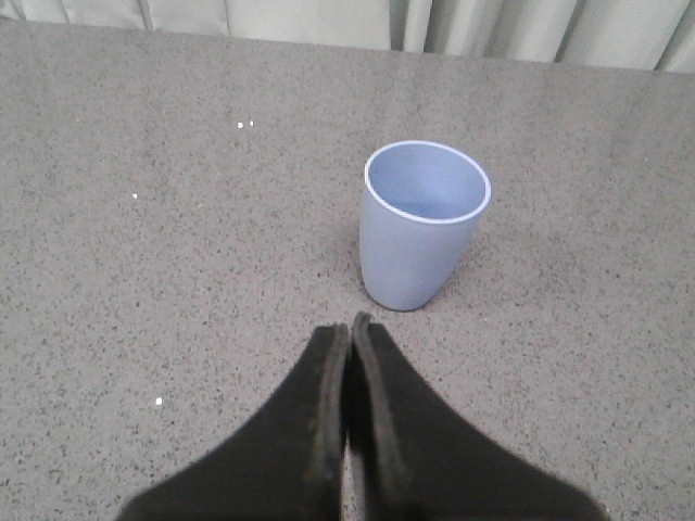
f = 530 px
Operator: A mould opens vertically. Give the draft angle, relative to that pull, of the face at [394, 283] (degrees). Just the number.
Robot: 9
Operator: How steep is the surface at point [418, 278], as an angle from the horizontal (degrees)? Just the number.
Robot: 81
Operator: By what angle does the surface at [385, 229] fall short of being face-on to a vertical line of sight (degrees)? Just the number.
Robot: 83
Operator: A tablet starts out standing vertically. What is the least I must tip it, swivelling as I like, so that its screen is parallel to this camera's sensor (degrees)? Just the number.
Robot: 48
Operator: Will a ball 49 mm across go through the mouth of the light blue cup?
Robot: yes
